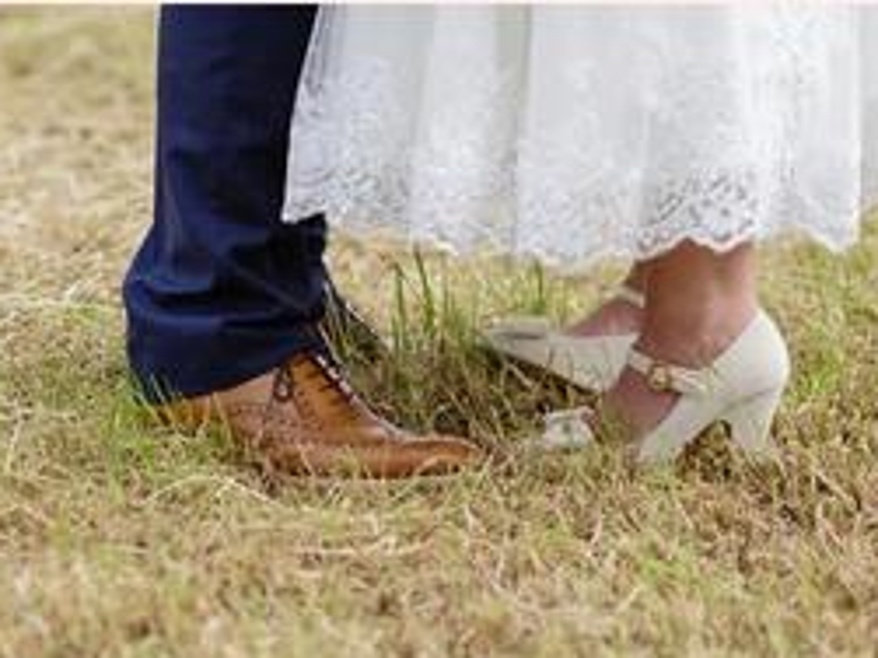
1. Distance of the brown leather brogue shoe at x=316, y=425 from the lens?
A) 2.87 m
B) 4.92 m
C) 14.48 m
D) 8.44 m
A) 2.87 m
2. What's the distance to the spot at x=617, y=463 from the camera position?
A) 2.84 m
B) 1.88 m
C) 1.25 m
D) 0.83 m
A) 2.84 m
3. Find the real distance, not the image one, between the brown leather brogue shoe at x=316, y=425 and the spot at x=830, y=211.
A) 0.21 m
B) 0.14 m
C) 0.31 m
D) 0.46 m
D) 0.46 m
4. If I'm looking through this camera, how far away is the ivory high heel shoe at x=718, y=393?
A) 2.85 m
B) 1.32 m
A) 2.85 m
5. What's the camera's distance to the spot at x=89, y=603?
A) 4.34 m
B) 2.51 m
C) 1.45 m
B) 2.51 m
